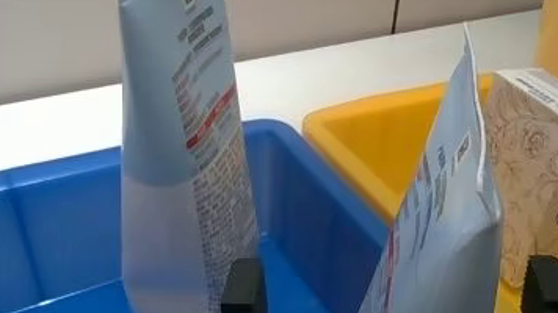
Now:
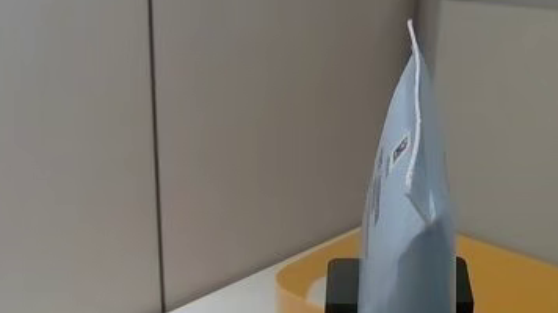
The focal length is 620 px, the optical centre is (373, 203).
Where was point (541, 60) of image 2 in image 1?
out of view
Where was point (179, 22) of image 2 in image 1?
out of view
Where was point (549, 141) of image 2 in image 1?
out of view
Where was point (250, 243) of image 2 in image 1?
out of view
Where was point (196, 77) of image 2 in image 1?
out of view
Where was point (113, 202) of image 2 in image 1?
out of view
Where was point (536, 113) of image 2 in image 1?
out of view
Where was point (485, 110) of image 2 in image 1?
out of view
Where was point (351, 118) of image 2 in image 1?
out of view
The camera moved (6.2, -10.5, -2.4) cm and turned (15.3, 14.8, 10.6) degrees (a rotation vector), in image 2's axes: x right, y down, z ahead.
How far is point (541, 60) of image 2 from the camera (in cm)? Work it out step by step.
Same point in image 1: out of view, so can't triangulate
Estimated depth ≈ 78.9 cm
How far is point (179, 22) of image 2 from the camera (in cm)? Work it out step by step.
Same point in image 1: out of view, so can't triangulate
Estimated depth ≈ 54.8 cm
